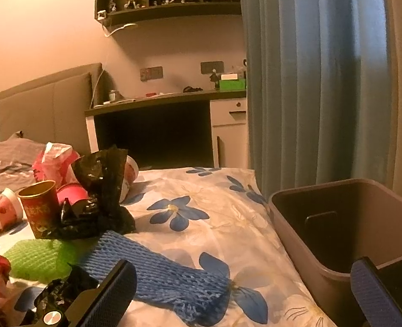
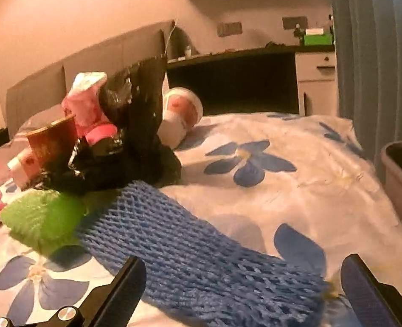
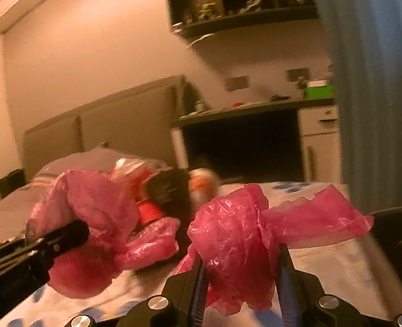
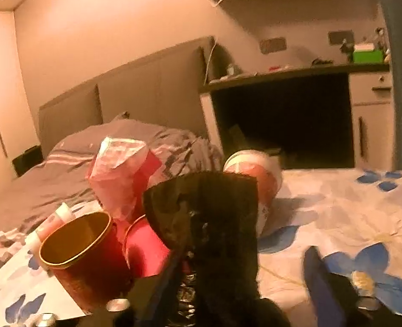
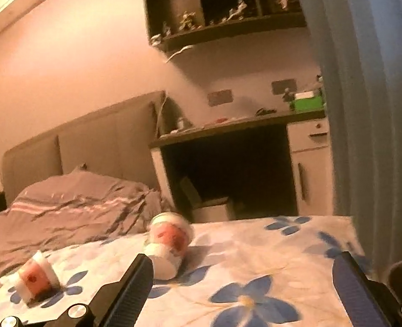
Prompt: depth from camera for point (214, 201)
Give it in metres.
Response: 1.628 metres.

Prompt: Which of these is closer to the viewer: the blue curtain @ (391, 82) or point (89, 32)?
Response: The blue curtain @ (391, 82).

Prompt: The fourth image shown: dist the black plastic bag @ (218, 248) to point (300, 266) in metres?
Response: 0.114 metres.

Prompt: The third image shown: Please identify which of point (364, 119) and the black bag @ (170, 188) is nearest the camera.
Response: The black bag @ (170, 188).

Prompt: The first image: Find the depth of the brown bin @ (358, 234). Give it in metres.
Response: 0.448 metres.

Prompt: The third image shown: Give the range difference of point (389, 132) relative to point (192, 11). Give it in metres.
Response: -1.043 metres.

